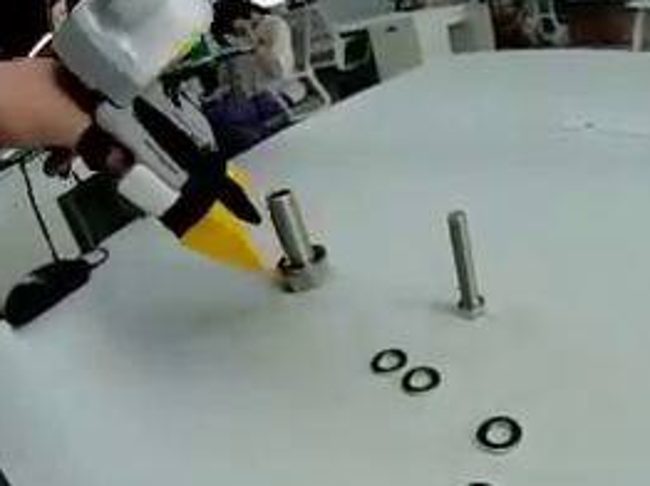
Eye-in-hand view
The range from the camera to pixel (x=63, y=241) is 82.5 inches.
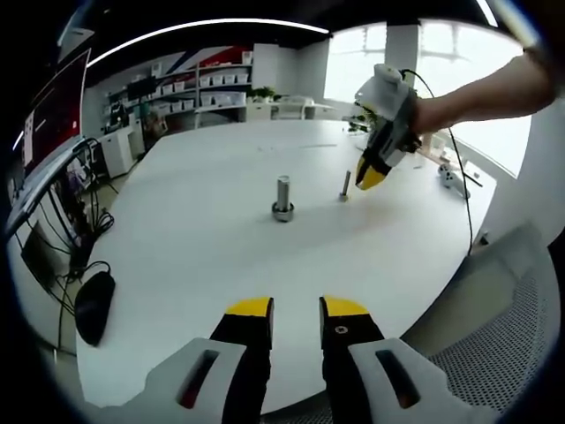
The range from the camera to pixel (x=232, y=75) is 144.4 inches.
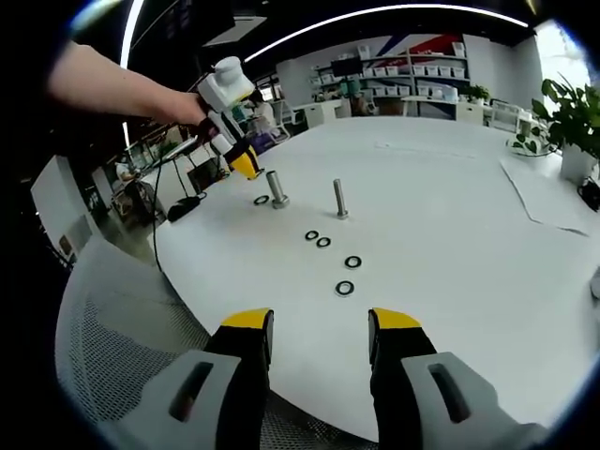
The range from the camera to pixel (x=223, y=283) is 9.5 inches.
